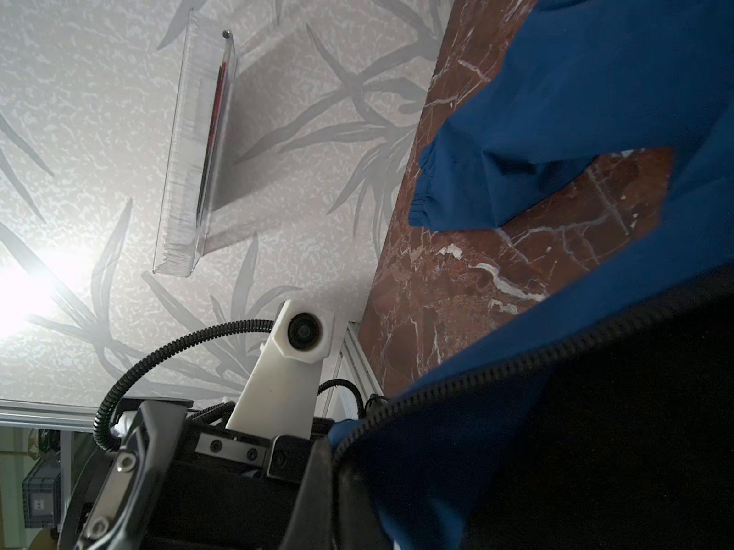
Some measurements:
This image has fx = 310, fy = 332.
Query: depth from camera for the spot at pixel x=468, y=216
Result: 36cm.
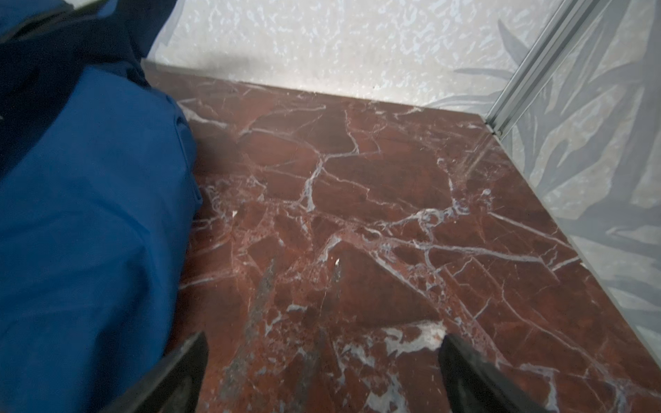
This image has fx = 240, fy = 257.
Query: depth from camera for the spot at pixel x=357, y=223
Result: 23cm.
